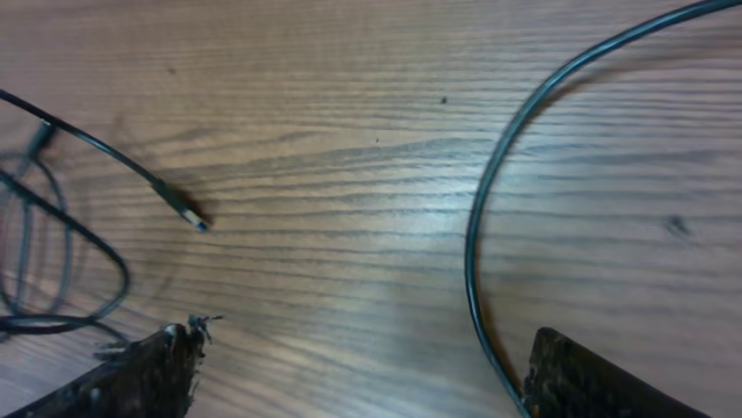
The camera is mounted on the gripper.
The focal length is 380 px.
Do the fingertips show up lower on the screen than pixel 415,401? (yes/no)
no
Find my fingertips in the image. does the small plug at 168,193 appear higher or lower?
higher
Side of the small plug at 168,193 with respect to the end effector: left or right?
left
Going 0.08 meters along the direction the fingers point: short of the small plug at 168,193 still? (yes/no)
yes
